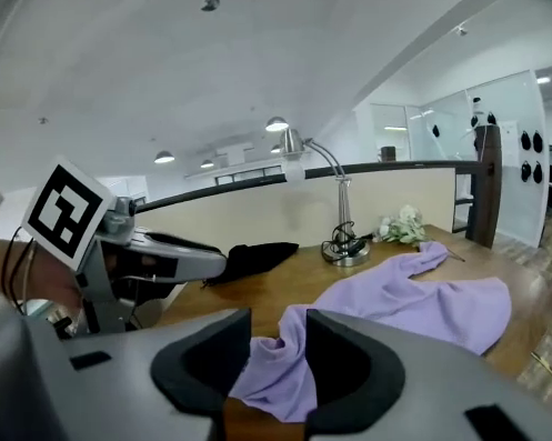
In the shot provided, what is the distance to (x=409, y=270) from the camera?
12.90 inches

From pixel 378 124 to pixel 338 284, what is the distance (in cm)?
382.4

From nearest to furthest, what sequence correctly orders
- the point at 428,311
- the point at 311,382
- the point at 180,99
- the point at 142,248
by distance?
the point at 142,248, the point at 311,382, the point at 428,311, the point at 180,99

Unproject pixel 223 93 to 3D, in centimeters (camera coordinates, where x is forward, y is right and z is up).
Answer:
(299.7, -110.1, 266.8)

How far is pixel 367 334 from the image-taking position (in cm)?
6.3

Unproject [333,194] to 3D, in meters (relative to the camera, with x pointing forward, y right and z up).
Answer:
(0.584, 0.209, 0.094)

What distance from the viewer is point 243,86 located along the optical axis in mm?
2873

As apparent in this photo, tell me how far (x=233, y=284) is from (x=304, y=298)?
0.704ft

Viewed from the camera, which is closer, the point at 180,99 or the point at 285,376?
the point at 285,376

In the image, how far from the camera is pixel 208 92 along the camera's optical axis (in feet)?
9.338

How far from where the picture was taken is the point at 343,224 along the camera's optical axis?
472 millimetres

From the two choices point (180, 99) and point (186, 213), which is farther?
point (180, 99)

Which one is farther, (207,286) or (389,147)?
(389,147)

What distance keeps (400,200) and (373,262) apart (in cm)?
32.9

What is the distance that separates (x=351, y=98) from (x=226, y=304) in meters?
3.330

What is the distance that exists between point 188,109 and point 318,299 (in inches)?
175.26

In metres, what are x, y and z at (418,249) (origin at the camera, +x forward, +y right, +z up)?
(0.437, 0.460, -0.089)

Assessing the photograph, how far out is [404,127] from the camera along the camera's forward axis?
2819 millimetres

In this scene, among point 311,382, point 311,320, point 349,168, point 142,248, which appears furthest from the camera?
point 349,168

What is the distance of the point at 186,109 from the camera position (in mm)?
3167

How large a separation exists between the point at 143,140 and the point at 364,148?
208.05 inches

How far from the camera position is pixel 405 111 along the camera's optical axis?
2.706 meters

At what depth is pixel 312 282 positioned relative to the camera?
40.8cm
